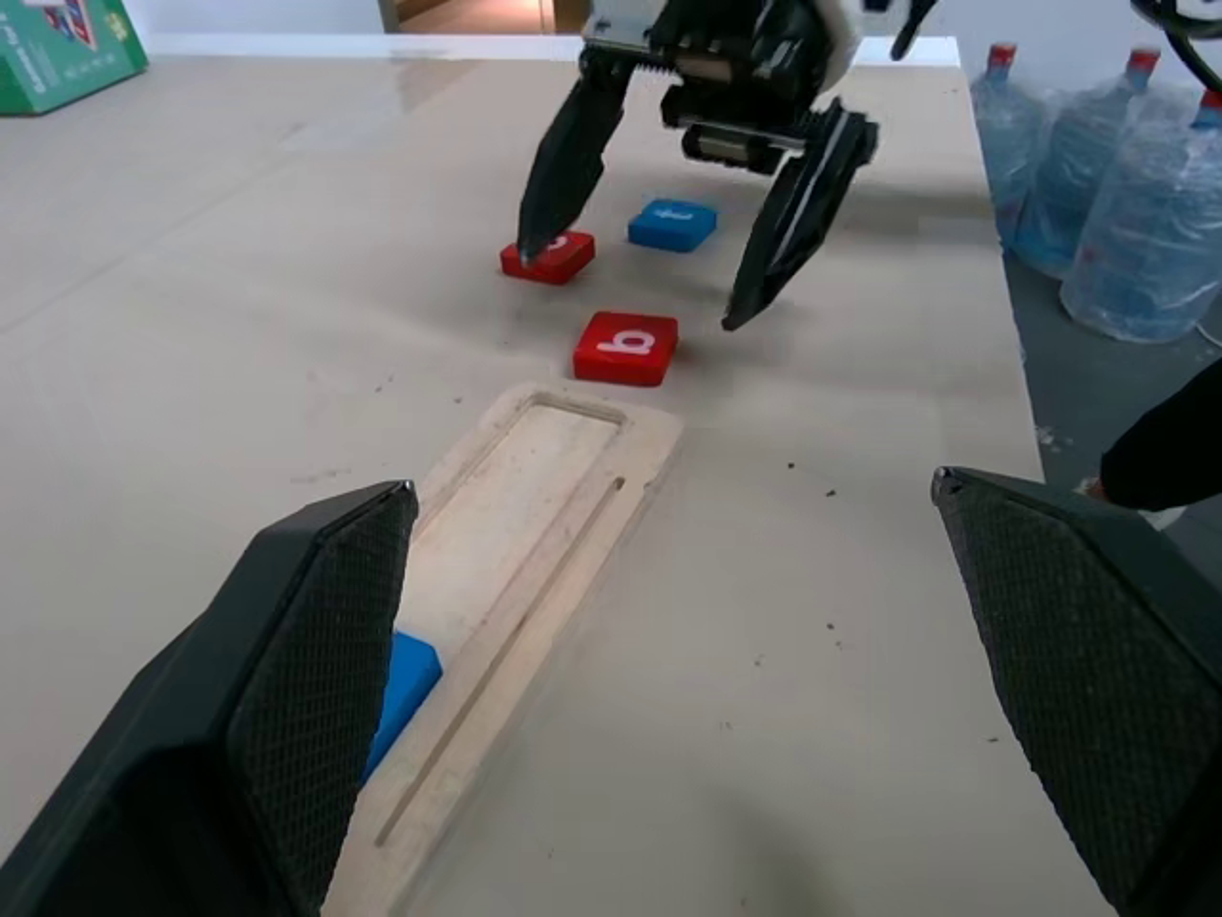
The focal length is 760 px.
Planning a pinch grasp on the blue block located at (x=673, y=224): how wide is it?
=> Roughly 3.5 centimeters.
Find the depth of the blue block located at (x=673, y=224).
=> Close to 31.8 centimeters.
